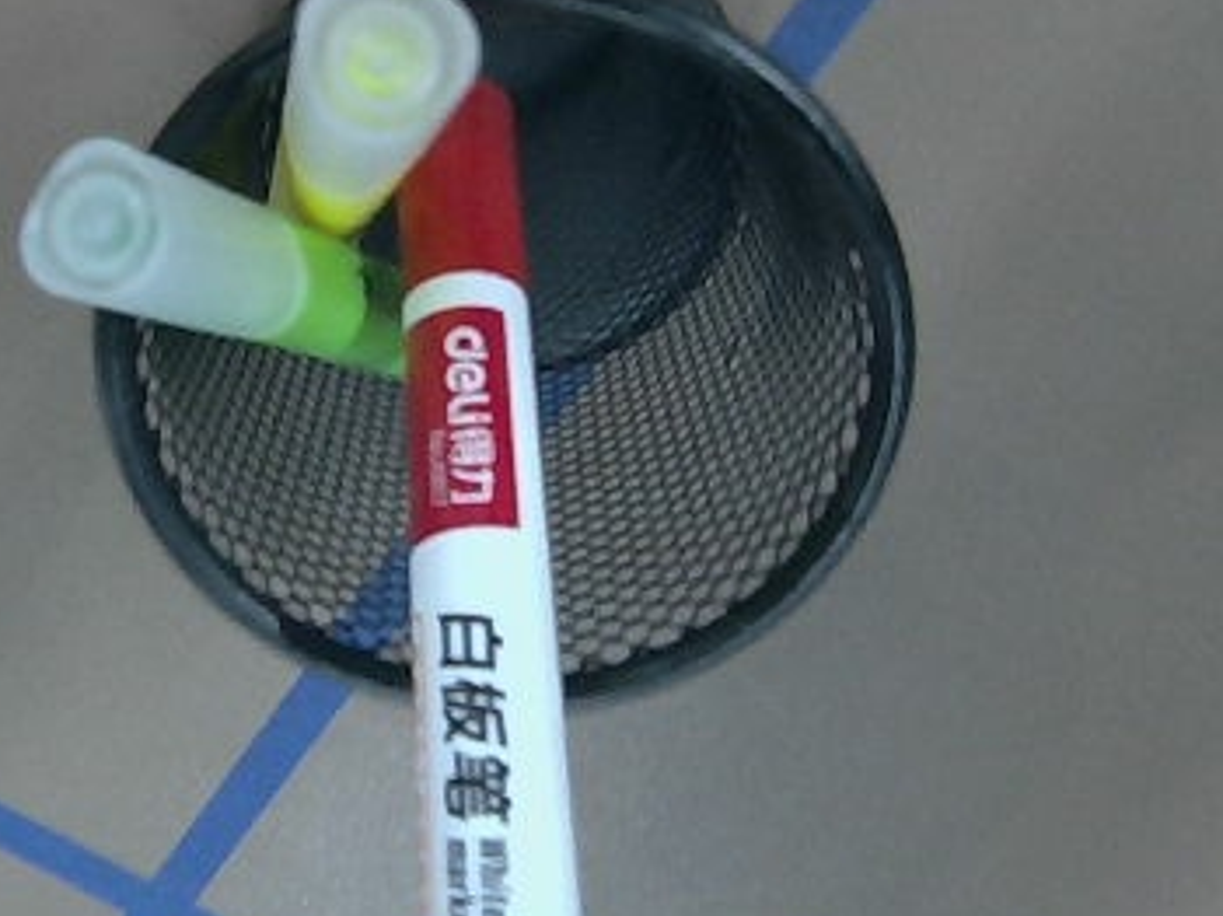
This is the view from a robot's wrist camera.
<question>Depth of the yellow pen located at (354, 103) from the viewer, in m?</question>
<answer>0.155 m</answer>
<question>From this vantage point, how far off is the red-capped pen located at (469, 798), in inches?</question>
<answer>5.9 in</answer>
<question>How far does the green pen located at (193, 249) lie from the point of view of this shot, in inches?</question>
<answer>6.2 in</answer>
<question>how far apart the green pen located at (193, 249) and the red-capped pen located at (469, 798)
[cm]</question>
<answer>5.8 cm</answer>
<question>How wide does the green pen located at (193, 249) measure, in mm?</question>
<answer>14 mm</answer>
